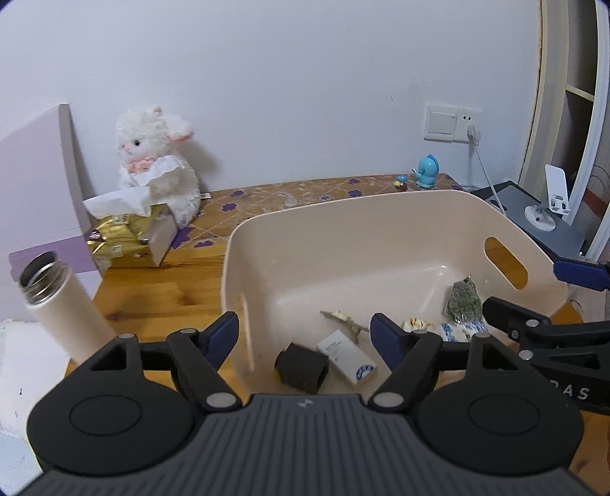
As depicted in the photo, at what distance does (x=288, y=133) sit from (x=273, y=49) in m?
0.180

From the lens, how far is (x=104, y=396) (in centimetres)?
5.1

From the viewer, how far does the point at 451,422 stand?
4.7 cm

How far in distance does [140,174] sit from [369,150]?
0.472m

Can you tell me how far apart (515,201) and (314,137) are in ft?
1.801

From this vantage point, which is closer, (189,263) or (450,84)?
(189,263)

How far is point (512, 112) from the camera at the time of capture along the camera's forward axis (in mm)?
557

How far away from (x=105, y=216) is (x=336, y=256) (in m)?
0.384

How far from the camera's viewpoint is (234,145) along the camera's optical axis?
0.548 metres

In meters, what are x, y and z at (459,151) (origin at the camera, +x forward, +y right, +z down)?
(0.621, 0.397, -0.251)

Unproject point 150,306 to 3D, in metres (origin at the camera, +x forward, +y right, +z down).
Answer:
(0.346, -0.214, 0.079)

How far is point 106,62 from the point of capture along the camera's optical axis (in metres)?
0.370

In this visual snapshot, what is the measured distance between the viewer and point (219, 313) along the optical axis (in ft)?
1.109

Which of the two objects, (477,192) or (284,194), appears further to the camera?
(477,192)

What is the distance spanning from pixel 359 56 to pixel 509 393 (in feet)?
1.934

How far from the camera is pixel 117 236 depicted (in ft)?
1.282

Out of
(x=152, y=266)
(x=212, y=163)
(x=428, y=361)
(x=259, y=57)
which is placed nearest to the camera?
(x=428, y=361)

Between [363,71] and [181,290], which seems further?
[363,71]

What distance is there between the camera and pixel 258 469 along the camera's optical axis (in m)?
0.039

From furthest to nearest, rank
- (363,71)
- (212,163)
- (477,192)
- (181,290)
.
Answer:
(477,192), (212,163), (363,71), (181,290)

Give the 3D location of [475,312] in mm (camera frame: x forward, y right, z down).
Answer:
(287, 201, 75)

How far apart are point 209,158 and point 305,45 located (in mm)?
305

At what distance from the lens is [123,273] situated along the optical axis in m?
0.400
